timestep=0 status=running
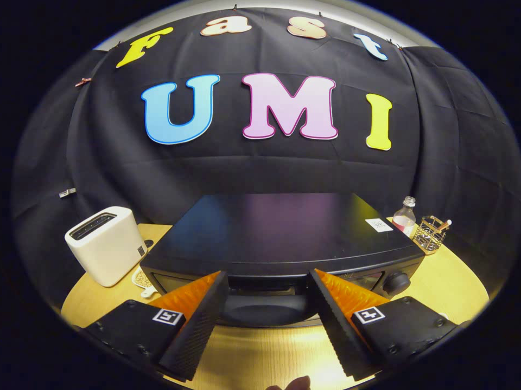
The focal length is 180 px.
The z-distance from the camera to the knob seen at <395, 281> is 13.8 cm.
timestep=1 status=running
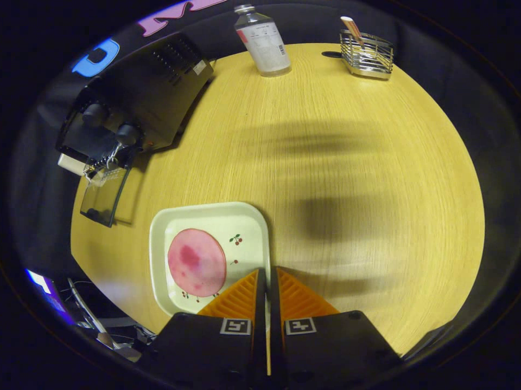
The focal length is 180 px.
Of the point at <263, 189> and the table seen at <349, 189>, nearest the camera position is the table seen at <349, 189>.
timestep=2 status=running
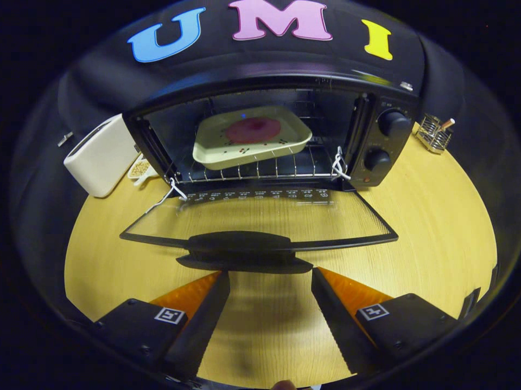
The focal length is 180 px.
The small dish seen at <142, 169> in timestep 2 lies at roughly 34.4 cm from the camera.
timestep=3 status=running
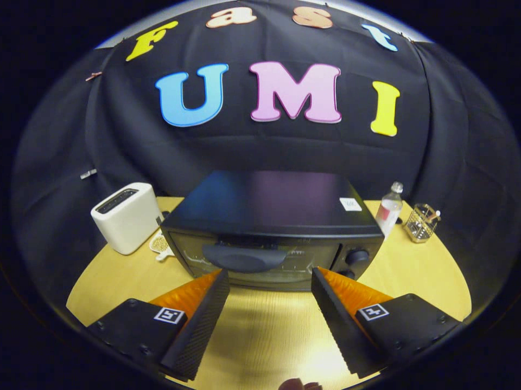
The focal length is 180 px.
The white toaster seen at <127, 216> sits 39.2 cm from the camera.
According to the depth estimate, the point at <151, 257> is 39.0 cm from the camera.
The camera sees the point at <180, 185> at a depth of 84.5 cm.
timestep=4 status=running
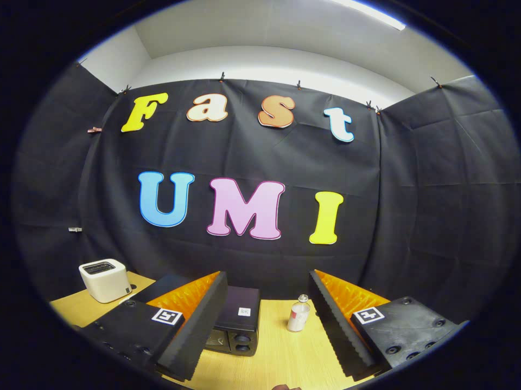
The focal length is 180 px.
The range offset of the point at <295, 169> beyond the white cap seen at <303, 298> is 42.0 cm.
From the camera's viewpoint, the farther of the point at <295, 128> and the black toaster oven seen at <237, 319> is the point at <295, 128>.
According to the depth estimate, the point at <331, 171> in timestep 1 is 15.7 cm from the camera.
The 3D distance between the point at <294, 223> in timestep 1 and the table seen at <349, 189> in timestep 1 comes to 6.2 cm.
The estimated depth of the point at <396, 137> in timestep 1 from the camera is 14.0 cm.
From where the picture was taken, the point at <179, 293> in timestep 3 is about 9.8 cm away.
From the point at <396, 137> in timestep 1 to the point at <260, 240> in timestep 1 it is 19.0 cm.
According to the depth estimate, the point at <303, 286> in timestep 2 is 17.8 cm from the camera.
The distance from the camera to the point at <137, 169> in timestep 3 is 80.8 cm.
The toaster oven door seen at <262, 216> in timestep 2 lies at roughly 25.0 cm from the camera.
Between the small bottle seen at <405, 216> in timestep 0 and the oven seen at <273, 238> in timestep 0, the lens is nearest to the oven.
